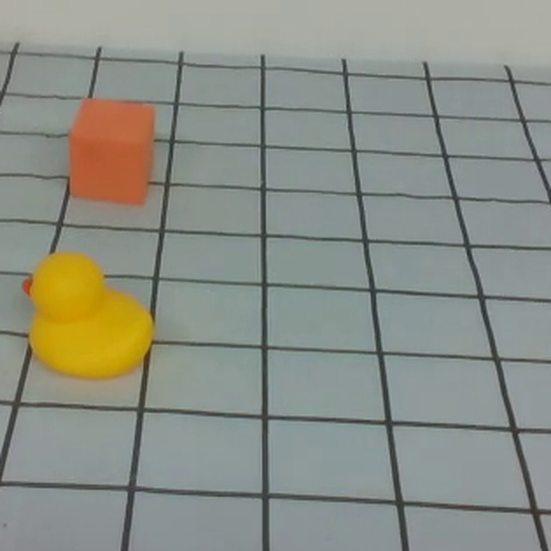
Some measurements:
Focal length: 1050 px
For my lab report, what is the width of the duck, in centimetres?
approximately 5.2 centimetres

